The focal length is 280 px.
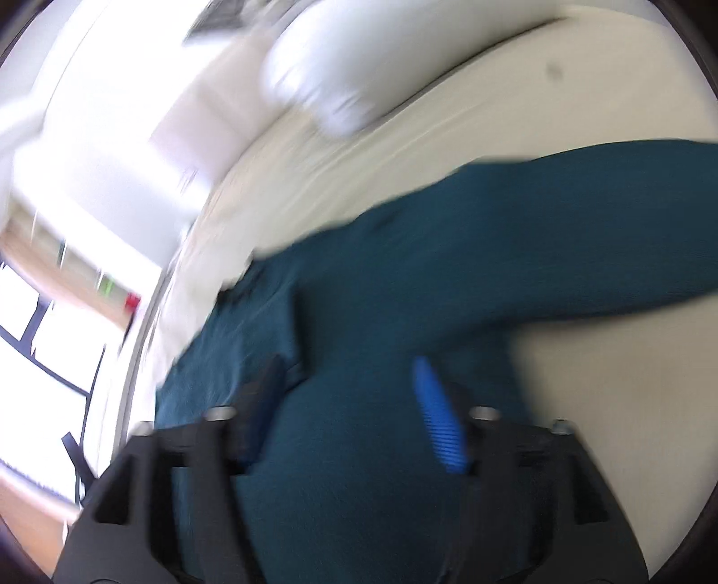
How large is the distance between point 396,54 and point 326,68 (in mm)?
129

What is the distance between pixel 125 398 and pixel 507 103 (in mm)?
1980

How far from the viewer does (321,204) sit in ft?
1.31

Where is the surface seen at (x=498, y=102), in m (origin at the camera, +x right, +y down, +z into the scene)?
(0.201, -0.249, 0.269)

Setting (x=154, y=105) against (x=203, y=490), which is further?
(x=154, y=105)

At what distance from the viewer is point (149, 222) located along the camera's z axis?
1.92 metres

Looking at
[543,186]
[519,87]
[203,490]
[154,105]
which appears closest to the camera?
[203,490]

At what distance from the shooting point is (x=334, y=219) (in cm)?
34.2

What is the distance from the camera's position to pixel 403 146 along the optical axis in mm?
350

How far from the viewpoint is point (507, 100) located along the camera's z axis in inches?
10.22

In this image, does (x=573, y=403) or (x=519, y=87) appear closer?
(x=573, y=403)

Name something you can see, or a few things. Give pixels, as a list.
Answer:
- sweater (449,279)

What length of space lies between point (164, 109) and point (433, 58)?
86.14 inches

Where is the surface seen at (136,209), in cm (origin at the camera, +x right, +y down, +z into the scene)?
(-186.6, -68.4, 180.9)

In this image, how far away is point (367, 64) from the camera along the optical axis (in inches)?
14.07

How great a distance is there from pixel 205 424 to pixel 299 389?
149 millimetres

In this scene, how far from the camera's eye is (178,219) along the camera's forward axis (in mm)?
2124

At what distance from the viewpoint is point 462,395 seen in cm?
8.0
